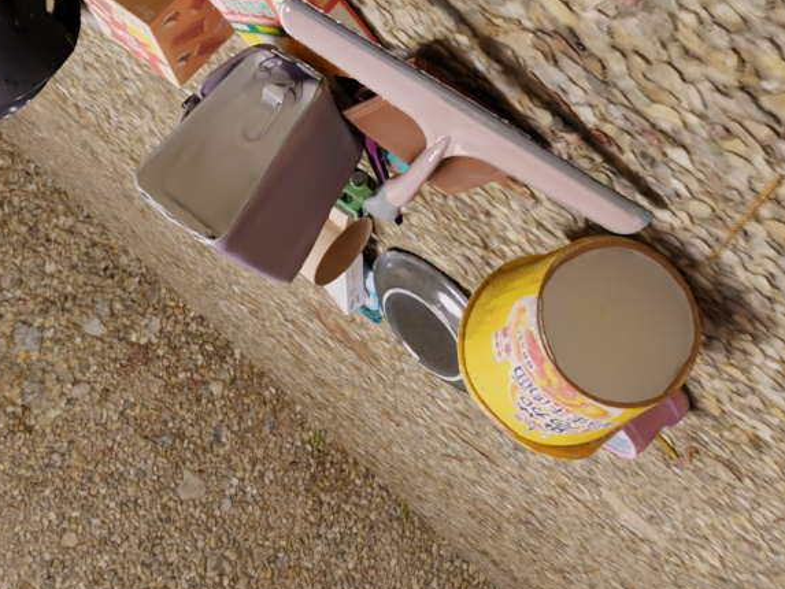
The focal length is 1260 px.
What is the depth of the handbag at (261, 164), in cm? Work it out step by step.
Edges: (317, 73), (202, 242)
True size parallel to the image plane ≈ 15.4 cm
Apparent size = √((317 - 202)² + (242 - 73)²) = 204 px
Depth = focal length · true size / apparent size = 1260 · 15.4 / 204 = 95.1 cm
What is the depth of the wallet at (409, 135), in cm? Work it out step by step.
Edges: (411, 58), (486, 185)
True size parallel to the image plane ≈ 9.6 cm
Apparent size = √((486 - 411)² + (185 - 58)²) = 147 px
Depth = focal length · true size / apparent size = 1260 · 9.6 / 147 = 82.3 cm
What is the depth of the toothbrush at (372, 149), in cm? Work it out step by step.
Edges: (357, 84), (373, 194)
True size parallel to the image plane ≈ 8.7 cm
Apparent size = √((373 - 357)² + (194 - 84)²) = 111 px
Depth = focal length · true size / apparent size = 1260 · 8.7 / 111 = 98.8 cm
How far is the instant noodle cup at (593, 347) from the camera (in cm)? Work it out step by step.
Edges: (457, 345), (699, 345)
True size parallel to the image plane ≈ 15.6 cm
Apparent size = 699 - 457 = 242 px
Depth = focal length · true size / apparent size = 1260 · 15.6 / 242 = 81.2 cm
